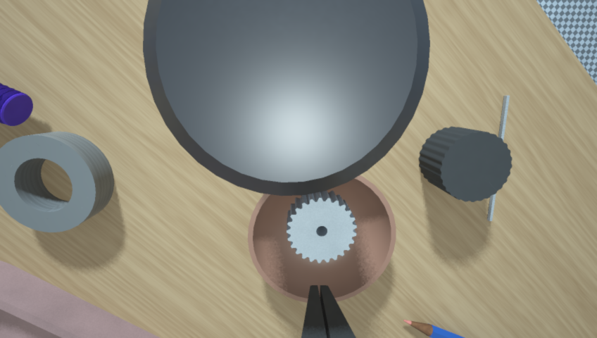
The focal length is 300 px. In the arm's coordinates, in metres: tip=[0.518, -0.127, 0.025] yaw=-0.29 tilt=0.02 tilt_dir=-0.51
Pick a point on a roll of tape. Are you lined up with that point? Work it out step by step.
Roll of tape: at (32, 190)
Spot straight below the gripper: (310, 236)
Gap right in the picture ≈ -0.168 m
Gap up in the picture ≈ 0.024 m
Picture right, in the arm's axes = (cos(yaw), sin(yaw)) = (cos(-0.29), sin(-0.29)) = (0.958, -0.286)
Picture up, in the arm's axes = (-sin(yaw), cos(yaw)) = (0.286, 0.958)
Move = gap right * picture right + gap up * picture up = -0.168 * (0.958, -0.286) + 0.024 * (0.286, 0.958) = (-0.154, 0.071) m
Target = tip + move = (0.518, -0.127) + (-0.154, 0.071) = (0.364, -0.056) m
Length of the move = sqrt((-0.154)^2 + 0.071^2) = 0.170 m
Lined up (within 0.02 m)? 0.170 >= 0.02, so no
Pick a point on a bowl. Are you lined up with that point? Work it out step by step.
Bowl: at (332, 273)
Spot straight below the gripper: (310, 236)
Gap right in the picture ≈ 0.017 m
Gap up in the picture ≈ -0.035 m
Picture right, in the arm's axes = (cos(yaw), sin(yaw)) = (cos(-0.29), sin(-0.29)) = (0.958, -0.286)
Picture up, in the arm's axes = (-sin(yaw), cos(yaw)) = (0.286, 0.958)
Move = gap right * picture right + gap up * picture up = 0.017 * (0.958, -0.286) + (-0.035) * (0.286, 0.958) = (0.006, -0.038) m
Target = tip + move = (0.518, -0.127) + (0.006, -0.038) = (0.524, -0.165) m
Length of the move = sqrt(0.006^2 + (-0.038)^2) = 0.038 m
Lined up (within 0.02 m)? 0.038 >= 0.02, so no
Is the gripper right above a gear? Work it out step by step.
Gear: at (315, 217)
Spot straight below the gripper: (310, 236)
Gap right in the picture ≈ 0.003 m
Gap up in the picture ≈ 0.012 m
Picture right, in the arm's axes = (cos(yaw), sin(yaw)) = (cos(-0.29), sin(-0.29)) = (0.958, -0.286)
Picture up, in the arm's axes = (-sin(yaw), cos(yaw)) = (0.286, 0.958)
Move = gap right * picture right + gap up * picture up = 0.003 * (0.958, -0.286) + 0.012 * (0.286, 0.958) = (0.006, 0.011) m
Target = tip + move = (0.518, -0.127) + (0.006, 0.011) = (0.524, -0.116) m
Length of the move = sqrt(0.006^2 + 0.011^2) = 0.013 m
Lined up (within 0.02 m)? 0.013 < 0.02, so yes
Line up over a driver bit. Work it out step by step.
Driver bit: at (500, 135)
Spot straight below the gripper: (310, 236)
Gap right in the picture ≈ 0.120 m
Gap up in the picture ≈ 0.058 m
Picture right, in the arm's axes = (cos(yaw), sin(yaw)) = (cos(-0.29), sin(-0.29)) = (0.958, -0.286)
Picture up, in the arm's axes = (-sin(yaw), cos(yaw)) = (0.286, 0.958)
Move = gap right * picture right + gap up * picture up = 0.120 * (0.958, -0.286) + 0.058 * (0.286, 0.958) = (0.132, 0.021) m
Target = tip + move = (0.518, -0.127) + (0.132, 0.021) = (0.650, -0.106) m
Length of the move = sqrt(0.132^2 + 0.021^2) = 0.134 m
Already lined up (within 0.02 m)? 0.134 >= 0.02, so no
